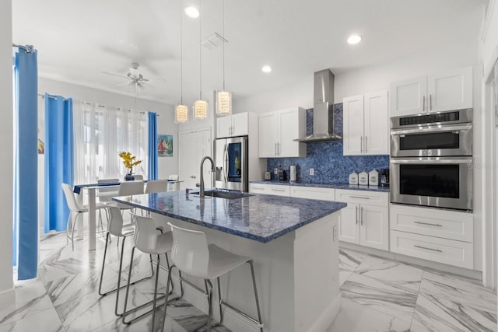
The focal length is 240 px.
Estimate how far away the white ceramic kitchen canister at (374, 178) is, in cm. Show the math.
Edge pixels: (373, 169), (374, 185)
Actual span ≈ 23.4 cm
Apparent span = √((374 - 373)² + (185 - 169)²) = 16 px
Depth = focal length × actual span / apparent span = 240 × 23.4 / 16 = 351.0 cm
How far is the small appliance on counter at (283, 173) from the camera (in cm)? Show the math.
Edge pixels: (281, 164), (282, 181)
Actual span ≈ 31.6 cm
Apparent span = √((282 - 281)² + (181 - 164)²) = 17 px
Depth = focal length × actual span / apparent span = 240 × 31.6 / 17 = 446.1 cm
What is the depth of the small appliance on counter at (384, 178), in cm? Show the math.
Edge pixels: (383, 168), (384, 187)
Actual span ≈ 27.3 cm
Apparent span = √((384 - 383)² + (187 - 168)²) = 19 px
Depth = focal length × actual span / apparent span = 240 × 27.3 / 19 = 344.8 cm
